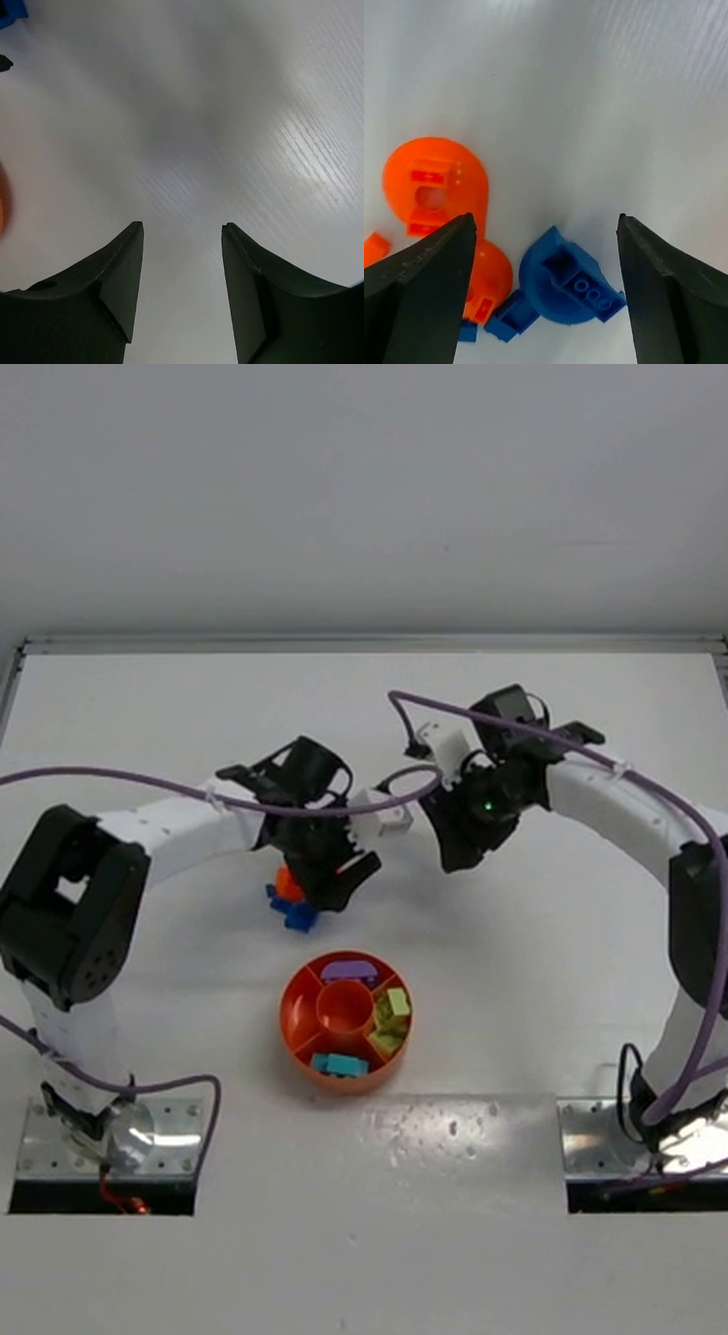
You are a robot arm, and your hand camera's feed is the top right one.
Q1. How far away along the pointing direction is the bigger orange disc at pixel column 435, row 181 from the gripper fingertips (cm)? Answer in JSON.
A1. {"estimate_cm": 1.8}

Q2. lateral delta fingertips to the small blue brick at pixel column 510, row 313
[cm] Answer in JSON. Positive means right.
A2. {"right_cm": -2.0}

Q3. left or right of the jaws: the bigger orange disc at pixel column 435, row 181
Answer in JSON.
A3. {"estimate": "left"}

